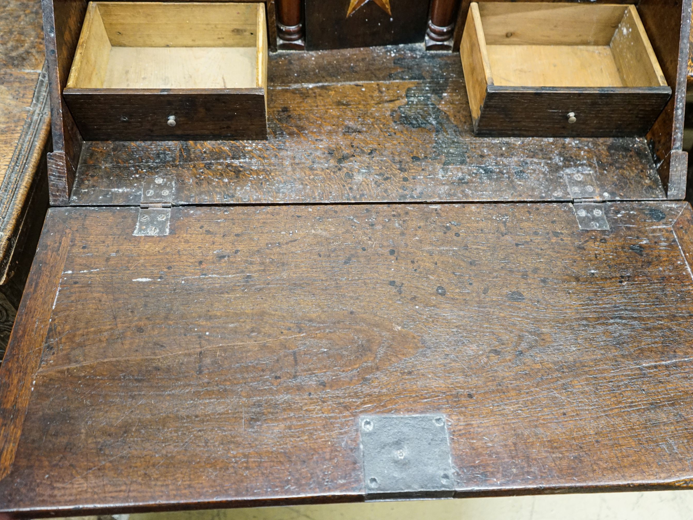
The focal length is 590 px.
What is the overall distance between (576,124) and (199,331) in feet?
2.78

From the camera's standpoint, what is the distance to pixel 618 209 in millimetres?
1124

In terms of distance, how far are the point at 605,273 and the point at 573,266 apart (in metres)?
0.06

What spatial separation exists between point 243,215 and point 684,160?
854mm

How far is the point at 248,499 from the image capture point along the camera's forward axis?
0.84 meters

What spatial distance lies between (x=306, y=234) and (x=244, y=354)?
25 cm

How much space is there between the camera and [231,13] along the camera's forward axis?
1.27m

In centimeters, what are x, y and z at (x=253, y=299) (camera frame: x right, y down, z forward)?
(-16, 7, 101)

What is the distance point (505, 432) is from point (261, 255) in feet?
1.66

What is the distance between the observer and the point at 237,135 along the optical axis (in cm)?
118

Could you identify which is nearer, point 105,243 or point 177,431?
point 177,431

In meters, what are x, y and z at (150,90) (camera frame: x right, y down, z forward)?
(-0.36, -0.31, 1.08)

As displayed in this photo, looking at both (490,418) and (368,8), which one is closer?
(490,418)

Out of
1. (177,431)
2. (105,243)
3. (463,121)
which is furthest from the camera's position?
(463,121)

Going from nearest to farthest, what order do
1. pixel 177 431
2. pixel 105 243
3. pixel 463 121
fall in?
pixel 177 431 < pixel 105 243 < pixel 463 121

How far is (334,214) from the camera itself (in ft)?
3.63

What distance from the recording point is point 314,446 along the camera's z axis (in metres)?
0.88

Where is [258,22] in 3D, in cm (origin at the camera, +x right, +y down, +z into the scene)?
(-18, -50, 123)

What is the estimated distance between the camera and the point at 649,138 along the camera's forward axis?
1208 mm

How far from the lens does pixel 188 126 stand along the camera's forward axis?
115 centimetres

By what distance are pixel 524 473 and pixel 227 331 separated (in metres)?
0.51

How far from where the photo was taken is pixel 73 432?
87 centimetres

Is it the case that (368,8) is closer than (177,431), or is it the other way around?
(177,431)
